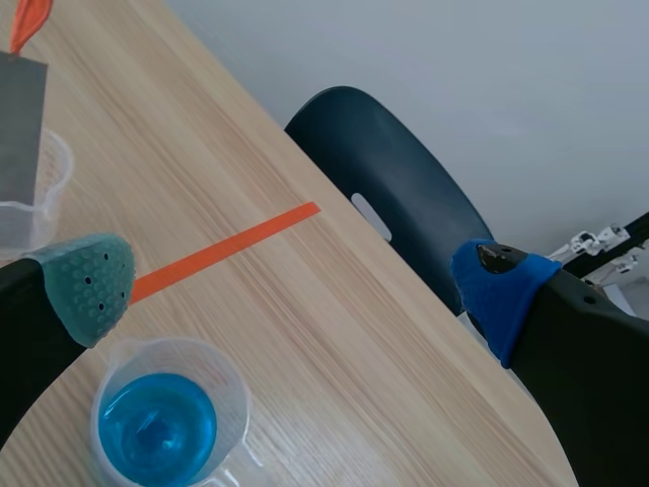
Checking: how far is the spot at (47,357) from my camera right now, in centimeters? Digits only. 8.4
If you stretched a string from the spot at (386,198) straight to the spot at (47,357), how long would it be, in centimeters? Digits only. 62.8
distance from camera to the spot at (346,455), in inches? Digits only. 14.6
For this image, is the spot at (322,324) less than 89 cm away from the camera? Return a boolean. true
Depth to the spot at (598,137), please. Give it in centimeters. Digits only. 128.1
